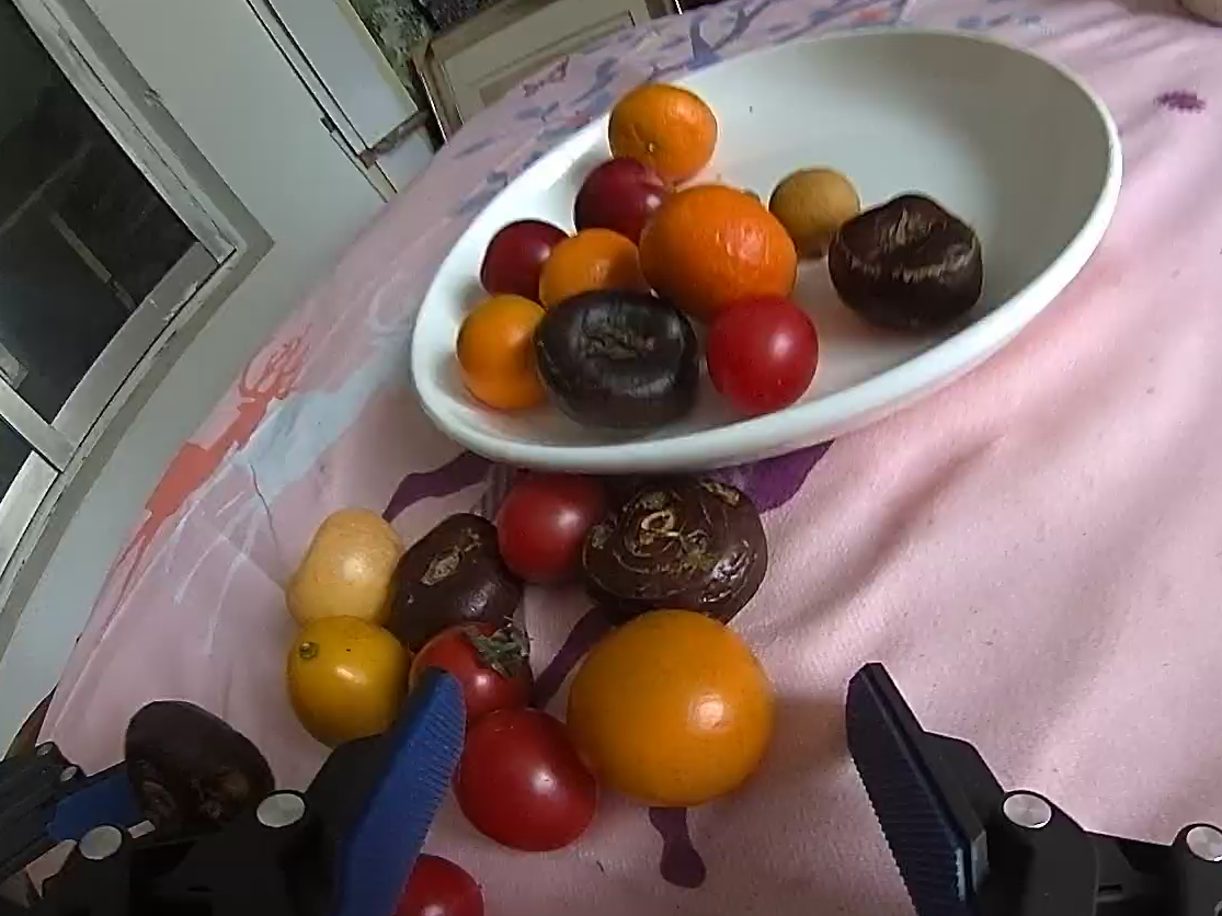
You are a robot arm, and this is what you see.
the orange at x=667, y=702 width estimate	35mm.
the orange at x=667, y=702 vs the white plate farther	The white plate.
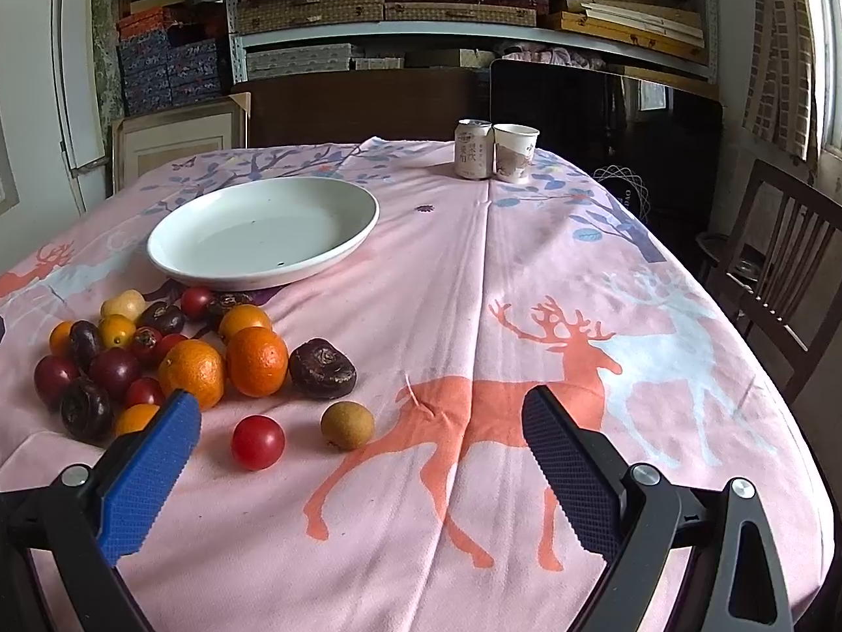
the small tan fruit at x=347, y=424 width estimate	29mm.
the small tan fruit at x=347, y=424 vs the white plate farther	The white plate.
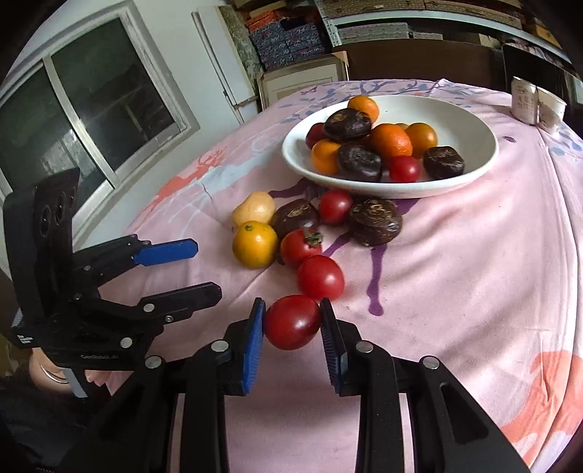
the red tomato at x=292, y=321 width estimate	27mm.
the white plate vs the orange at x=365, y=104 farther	The orange.
